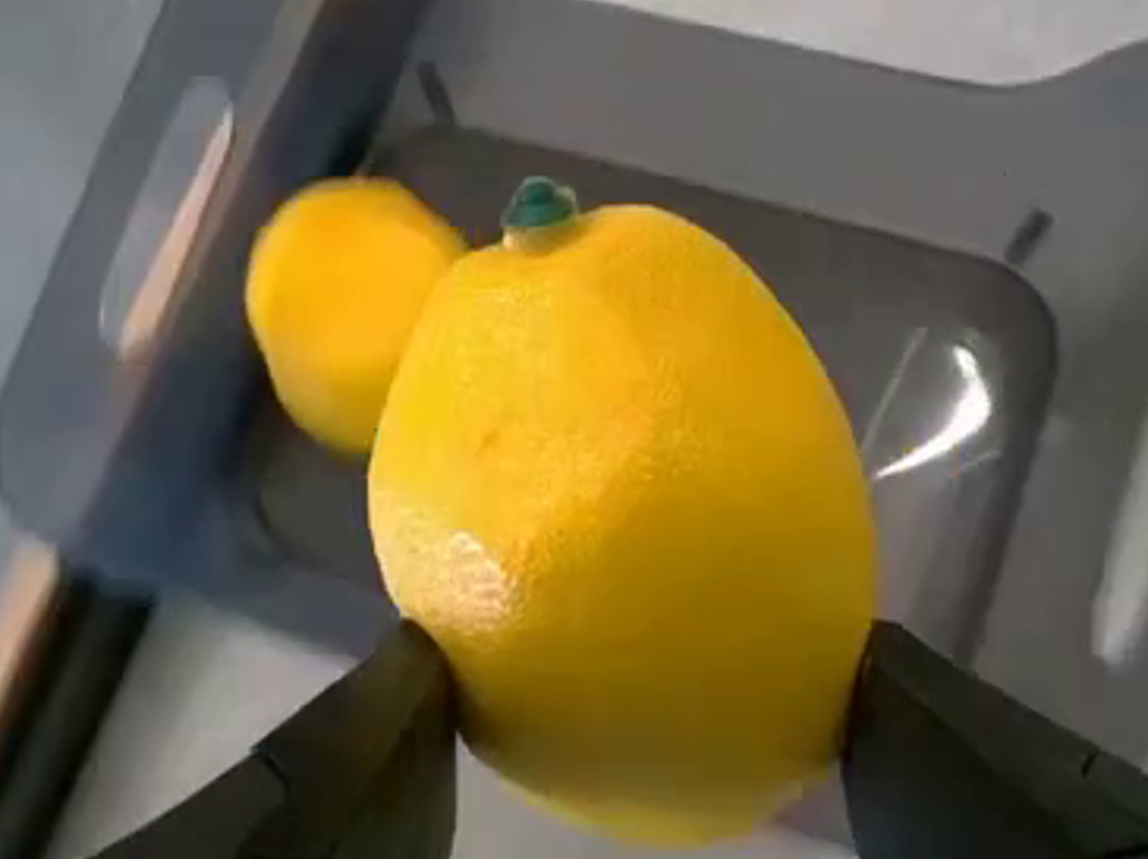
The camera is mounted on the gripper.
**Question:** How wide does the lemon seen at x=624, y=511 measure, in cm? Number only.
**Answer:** 4.8

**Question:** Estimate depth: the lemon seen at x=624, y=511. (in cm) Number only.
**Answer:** 8.4

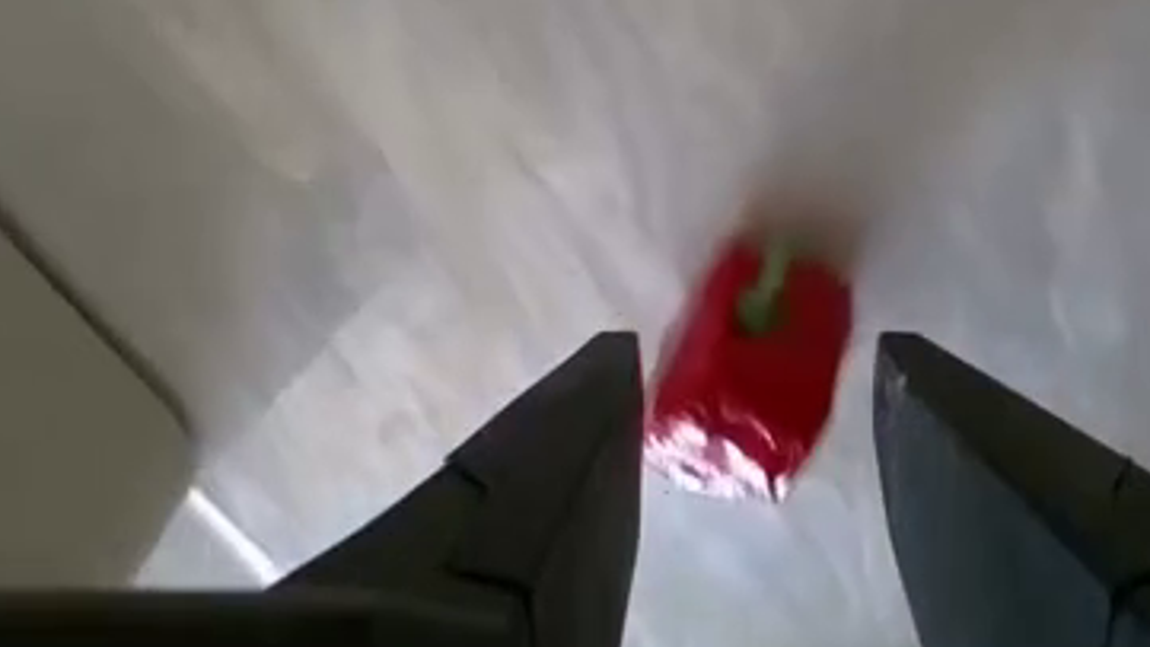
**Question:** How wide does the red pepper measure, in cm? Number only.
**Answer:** 2.3

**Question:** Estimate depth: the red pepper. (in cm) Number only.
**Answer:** 13.8

